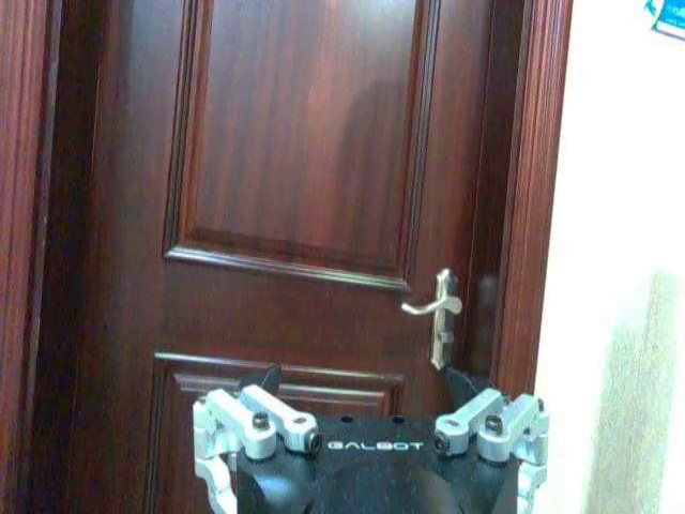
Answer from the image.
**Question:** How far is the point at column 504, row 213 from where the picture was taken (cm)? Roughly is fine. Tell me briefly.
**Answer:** Its depth is about 56 centimetres.

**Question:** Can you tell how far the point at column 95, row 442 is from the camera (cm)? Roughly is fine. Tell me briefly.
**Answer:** Its depth is about 53 centimetres.

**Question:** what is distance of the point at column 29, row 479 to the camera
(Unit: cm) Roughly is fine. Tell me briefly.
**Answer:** Roughly 44 centimetres.

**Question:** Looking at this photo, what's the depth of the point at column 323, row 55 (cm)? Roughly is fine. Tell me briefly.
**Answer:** The depth is 59 centimetres.

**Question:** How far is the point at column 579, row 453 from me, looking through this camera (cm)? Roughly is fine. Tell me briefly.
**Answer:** Somewhere near 58 centimetres.

